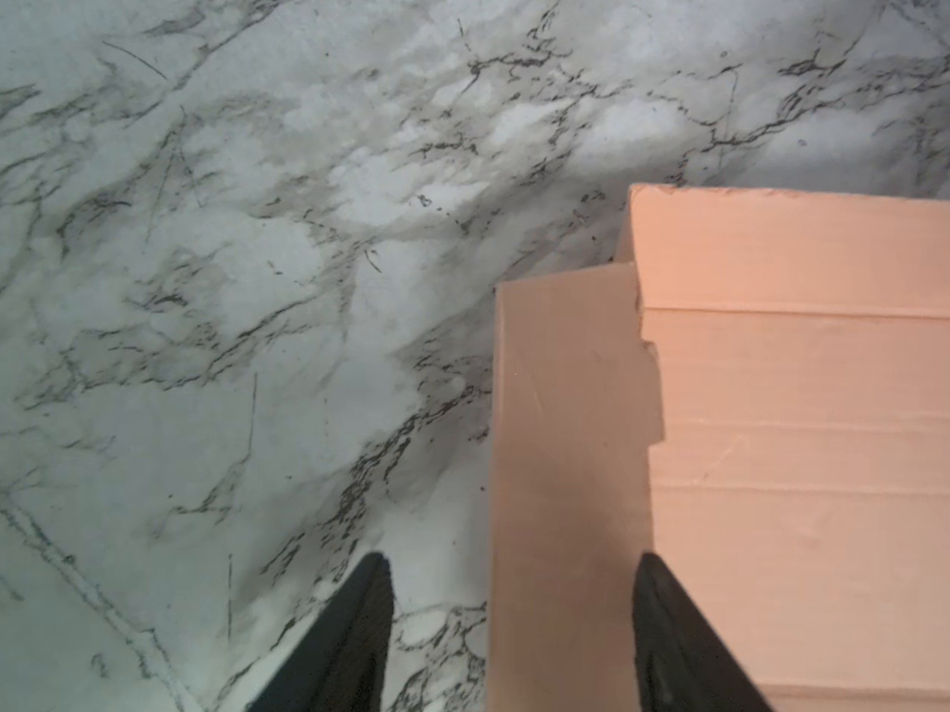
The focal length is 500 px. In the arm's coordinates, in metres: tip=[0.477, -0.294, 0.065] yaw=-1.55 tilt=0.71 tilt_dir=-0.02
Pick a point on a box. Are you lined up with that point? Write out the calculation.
Box: pixel (873, 404)
Going straight down, the gripper lands at: (496, 526)
Offset right in the picture ≈ 0.113 m
Offset up in the picture ≈ 0.031 m
Picture right, in the arm's axes = (cos(yaw), sin(yaw)) = (cos(-1.55), sin(-1.55)) = (0.021, -1.000)
Picture up, in the arm's axes = (-sin(yaw), cos(yaw)) = (1.000, 0.021)
Move = offset right · picture right + offset up · picture up = 0.113 · (0.021, -1.000) + 0.031 · (1.000, 0.021) = (0.033, -0.112) m
Goal = tip + move = (0.477, -0.294) + (0.033, -0.112) = (0.510, -0.406) m
Distance to move = √(0.033² + (-0.112)²) = 0.117 m
Lined up (within 0.02 m)? 0.117 ≥ 0.02, so no
